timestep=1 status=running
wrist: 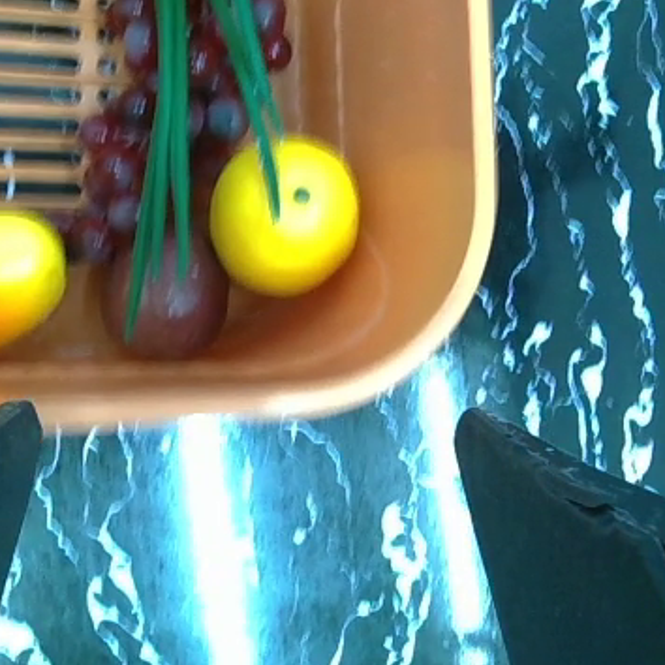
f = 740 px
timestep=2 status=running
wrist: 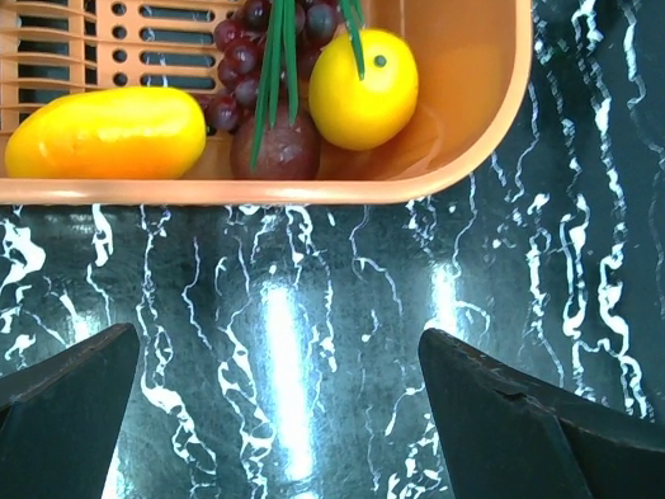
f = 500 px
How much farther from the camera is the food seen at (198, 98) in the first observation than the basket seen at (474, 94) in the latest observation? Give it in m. 0.079m.
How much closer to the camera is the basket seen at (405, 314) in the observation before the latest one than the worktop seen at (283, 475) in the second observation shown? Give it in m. 0.111m.
